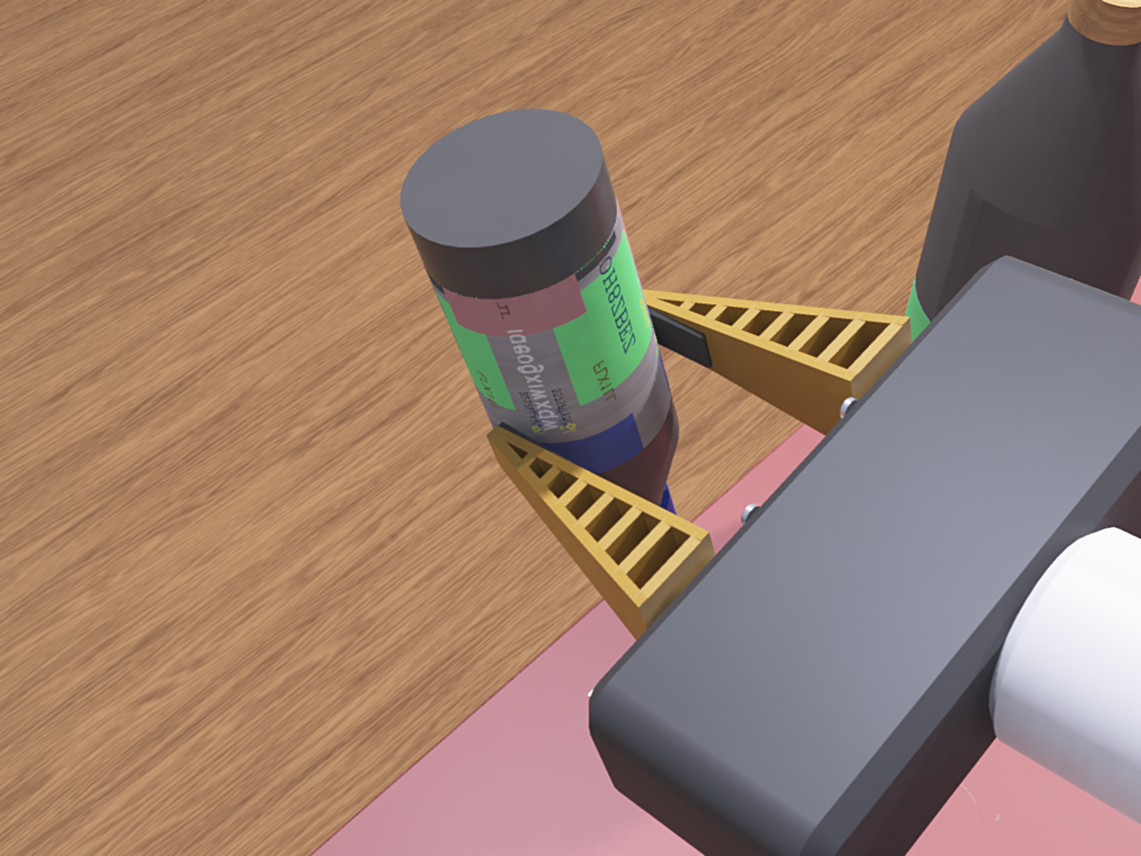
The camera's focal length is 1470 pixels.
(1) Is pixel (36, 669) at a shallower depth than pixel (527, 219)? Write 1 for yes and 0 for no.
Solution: 0
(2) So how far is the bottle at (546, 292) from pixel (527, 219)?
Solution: 17 millimetres
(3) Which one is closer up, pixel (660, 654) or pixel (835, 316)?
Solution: pixel (660, 654)
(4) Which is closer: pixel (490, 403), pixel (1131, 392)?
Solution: pixel (1131, 392)
